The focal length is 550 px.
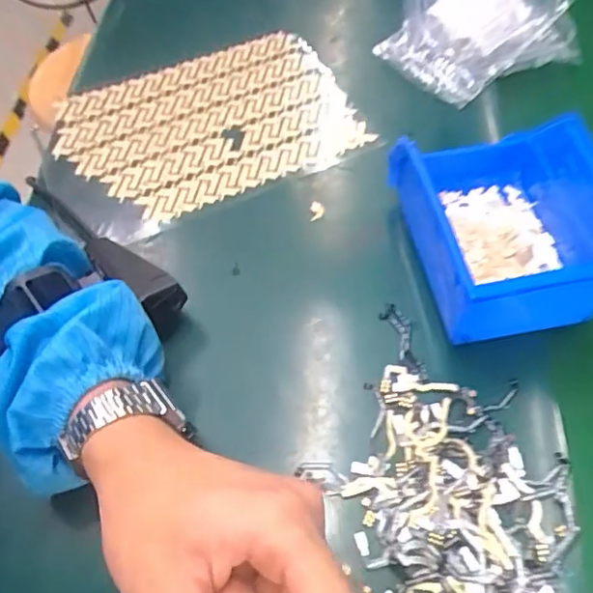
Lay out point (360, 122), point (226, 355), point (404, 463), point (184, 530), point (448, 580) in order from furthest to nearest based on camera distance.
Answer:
point (360, 122)
point (226, 355)
point (404, 463)
point (448, 580)
point (184, 530)

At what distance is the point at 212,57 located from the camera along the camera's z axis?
487 mm

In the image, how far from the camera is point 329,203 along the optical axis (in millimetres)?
397

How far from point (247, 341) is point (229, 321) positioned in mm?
19

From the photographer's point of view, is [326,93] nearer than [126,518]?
No

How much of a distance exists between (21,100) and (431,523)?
162.0 cm

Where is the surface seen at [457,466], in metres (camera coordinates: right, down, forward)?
(0.085, 0.090, 0.288)

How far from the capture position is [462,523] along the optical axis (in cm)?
27.5

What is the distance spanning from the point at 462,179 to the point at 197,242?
0.19 meters

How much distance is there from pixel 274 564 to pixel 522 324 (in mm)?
204

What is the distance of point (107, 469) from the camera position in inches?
9.27

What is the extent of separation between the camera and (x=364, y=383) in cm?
32.0

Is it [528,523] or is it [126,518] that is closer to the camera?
[126,518]

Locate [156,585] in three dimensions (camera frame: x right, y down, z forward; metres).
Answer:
(-0.052, 0.107, 0.202)

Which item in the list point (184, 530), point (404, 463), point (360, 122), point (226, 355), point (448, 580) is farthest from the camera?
point (360, 122)

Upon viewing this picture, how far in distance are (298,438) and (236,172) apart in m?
0.21

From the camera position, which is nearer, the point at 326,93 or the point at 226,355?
the point at 226,355

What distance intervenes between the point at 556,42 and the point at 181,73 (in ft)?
1.07

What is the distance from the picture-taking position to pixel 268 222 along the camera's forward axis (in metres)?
0.39

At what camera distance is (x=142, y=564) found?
20.8 centimetres

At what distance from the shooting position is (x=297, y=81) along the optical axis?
1.549ft

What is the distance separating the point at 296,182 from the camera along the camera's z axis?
0.41m

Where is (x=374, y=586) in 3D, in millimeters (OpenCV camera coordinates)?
(38, 141, 265)
